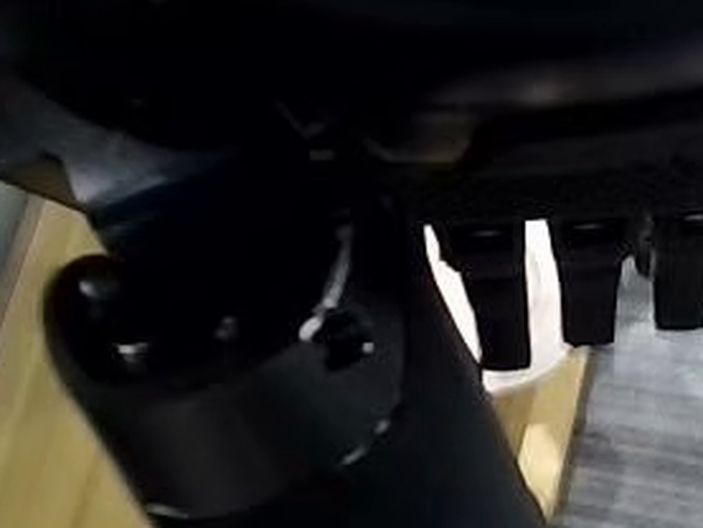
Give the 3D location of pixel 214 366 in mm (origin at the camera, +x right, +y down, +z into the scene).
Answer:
(-11, 8, 62)

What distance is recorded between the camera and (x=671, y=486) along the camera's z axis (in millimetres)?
531

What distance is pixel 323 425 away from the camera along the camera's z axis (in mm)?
64

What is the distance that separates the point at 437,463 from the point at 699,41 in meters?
0.04

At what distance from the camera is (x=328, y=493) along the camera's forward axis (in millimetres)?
66

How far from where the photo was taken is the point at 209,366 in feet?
0.20

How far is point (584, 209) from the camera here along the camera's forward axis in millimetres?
72

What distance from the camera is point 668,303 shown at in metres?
0.14

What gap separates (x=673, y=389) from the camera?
559mm

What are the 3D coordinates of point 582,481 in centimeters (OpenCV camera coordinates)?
(17.7, 16.7, 56.5)

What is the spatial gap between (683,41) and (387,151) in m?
0.02

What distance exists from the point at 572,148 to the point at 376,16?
15 millimetres

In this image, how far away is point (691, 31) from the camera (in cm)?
4.7

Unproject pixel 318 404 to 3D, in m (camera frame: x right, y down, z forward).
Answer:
(-0.003, 0.012, 0.064)

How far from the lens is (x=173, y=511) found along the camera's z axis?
6.6 cm

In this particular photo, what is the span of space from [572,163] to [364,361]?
23mm

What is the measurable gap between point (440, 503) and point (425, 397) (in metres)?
0.01
